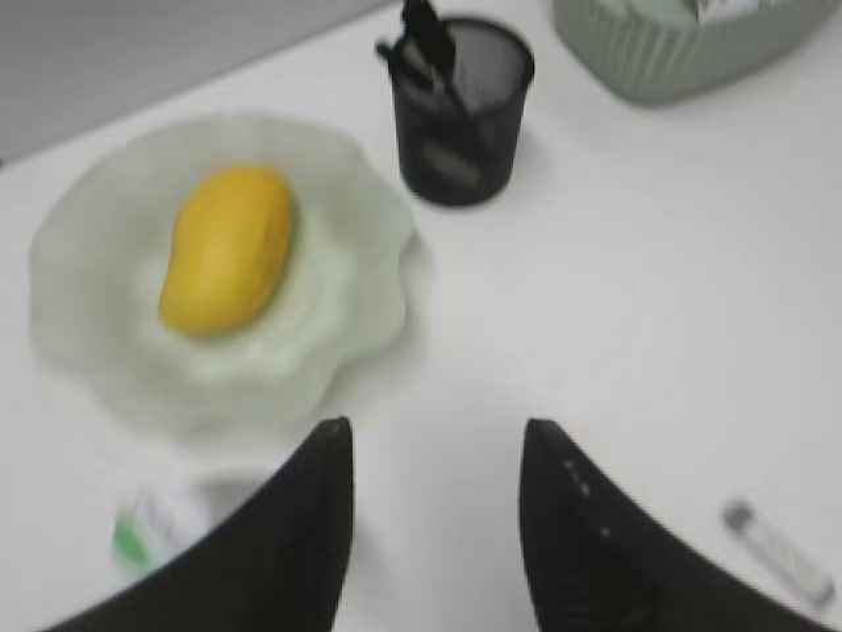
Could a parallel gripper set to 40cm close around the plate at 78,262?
yes
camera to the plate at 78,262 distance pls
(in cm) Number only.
37.0
